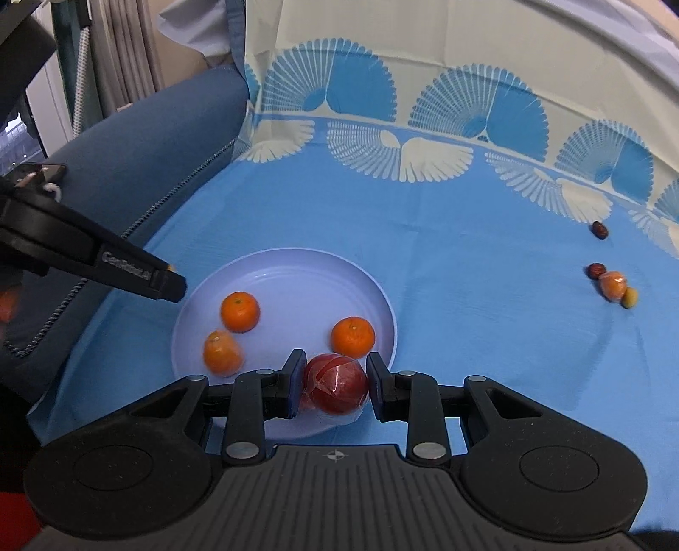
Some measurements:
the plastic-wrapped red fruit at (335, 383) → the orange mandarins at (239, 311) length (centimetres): 17.9
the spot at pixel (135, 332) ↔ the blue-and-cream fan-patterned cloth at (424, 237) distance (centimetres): 36.1
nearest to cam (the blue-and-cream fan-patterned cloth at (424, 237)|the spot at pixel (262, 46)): blue-and-cream fan-patterned cloth at (424, 237)
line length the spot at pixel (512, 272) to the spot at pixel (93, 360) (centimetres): 49.0
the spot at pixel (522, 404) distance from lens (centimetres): 7.1
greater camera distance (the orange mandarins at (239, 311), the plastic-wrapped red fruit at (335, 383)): orange mandarins
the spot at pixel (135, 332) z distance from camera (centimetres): 29.3
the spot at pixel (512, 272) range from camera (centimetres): 34.3
